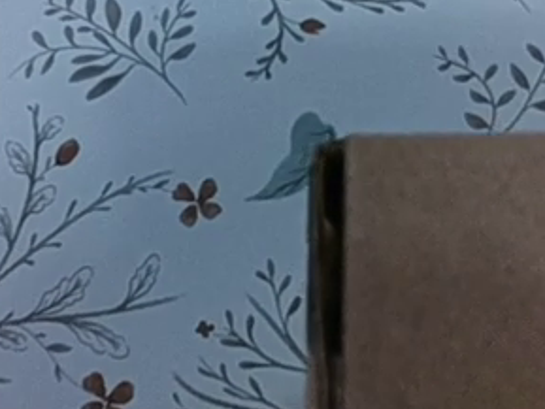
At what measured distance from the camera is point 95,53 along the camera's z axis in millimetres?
174

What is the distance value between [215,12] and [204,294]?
79 millimetres

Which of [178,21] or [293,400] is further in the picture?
[178,21]

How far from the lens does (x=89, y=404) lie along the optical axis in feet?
0.491

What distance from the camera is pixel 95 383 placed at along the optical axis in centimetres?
15.1

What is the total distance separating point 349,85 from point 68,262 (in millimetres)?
87

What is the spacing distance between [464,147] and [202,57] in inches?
4.82

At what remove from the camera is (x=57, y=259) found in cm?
16.0

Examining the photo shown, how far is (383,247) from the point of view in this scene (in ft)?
0.190

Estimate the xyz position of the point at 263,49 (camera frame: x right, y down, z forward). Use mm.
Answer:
(-3, -42, 171)

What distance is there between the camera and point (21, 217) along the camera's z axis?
0.163 metres

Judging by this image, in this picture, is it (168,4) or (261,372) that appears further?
(168,4)

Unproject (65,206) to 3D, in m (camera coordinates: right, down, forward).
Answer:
(-0.054, 0.001, 0.163)

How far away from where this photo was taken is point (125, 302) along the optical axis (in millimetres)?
156

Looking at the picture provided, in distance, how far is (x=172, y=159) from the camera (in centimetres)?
16.5

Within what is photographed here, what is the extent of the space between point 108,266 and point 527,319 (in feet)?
0.399

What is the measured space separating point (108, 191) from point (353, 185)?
4.51 inches

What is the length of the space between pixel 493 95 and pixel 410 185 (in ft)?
0.386

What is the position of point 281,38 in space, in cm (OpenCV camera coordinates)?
(0.2, -4.5, 17.2)

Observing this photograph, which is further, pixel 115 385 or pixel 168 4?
pixel 168 4

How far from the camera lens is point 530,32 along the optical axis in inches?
6.64
